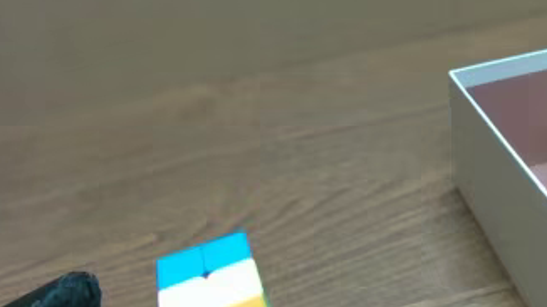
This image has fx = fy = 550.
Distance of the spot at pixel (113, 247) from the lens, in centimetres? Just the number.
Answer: 41.5
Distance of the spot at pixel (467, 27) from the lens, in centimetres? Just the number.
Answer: 60.2
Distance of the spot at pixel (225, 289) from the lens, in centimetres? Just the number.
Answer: 28.2
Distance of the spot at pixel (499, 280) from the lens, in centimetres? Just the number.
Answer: 30.1
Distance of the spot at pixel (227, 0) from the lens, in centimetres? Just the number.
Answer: 58.0
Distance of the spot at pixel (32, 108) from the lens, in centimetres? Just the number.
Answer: 63.8
